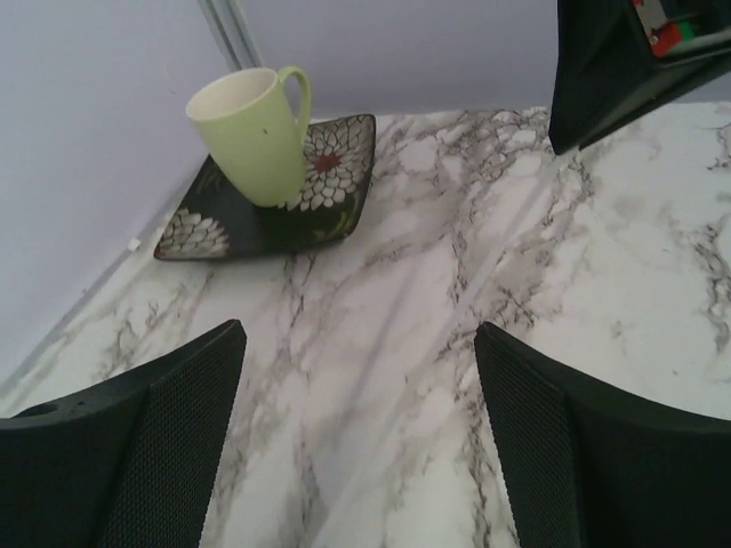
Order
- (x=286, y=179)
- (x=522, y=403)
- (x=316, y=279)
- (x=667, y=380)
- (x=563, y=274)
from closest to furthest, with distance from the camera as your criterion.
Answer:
(x=522, y=403) < (x=667, y=380) < (x=563, y=274) < (x=316, y=279) < (x=286, y=179)

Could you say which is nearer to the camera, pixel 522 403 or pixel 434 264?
pixel 522 403

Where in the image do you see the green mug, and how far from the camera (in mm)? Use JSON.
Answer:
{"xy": [254, 130], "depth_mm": 359}

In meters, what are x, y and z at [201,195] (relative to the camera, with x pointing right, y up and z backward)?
(-0.169, 0.082, -0.460)

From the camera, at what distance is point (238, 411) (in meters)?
0.297

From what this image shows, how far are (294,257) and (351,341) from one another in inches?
4.31

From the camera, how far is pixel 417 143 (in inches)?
17.89

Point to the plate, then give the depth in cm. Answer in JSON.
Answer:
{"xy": [344, 171], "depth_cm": 43.5}

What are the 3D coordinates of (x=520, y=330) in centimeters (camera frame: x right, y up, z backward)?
(9.8, -3.5, -28.3)

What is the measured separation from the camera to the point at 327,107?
0.630 m

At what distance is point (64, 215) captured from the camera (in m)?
0.438

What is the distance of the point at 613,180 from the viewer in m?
0.348

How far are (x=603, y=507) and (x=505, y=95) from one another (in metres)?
0.529

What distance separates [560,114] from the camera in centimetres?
19.2

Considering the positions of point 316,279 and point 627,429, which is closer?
point 627,429

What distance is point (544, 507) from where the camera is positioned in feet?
0.317

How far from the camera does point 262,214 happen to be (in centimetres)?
42.4

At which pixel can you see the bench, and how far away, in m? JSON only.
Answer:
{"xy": [377, 434], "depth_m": 0.262}

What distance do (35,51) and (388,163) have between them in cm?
33.7

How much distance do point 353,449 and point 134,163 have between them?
41.6cm
